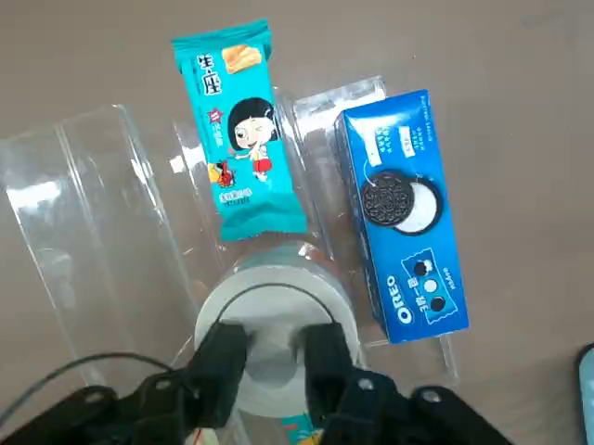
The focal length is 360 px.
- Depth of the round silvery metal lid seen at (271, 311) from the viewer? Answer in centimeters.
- 16.0 centimeters
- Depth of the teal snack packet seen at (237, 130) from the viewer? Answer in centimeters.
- 20.3 centimeters
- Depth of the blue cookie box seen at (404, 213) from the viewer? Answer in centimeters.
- 25.2 centimeters
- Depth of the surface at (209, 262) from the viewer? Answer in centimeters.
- 34.3 centimeters
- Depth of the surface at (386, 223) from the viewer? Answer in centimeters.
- 25.3 centimeters
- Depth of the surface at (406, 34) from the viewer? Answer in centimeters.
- 31.7 centimeters
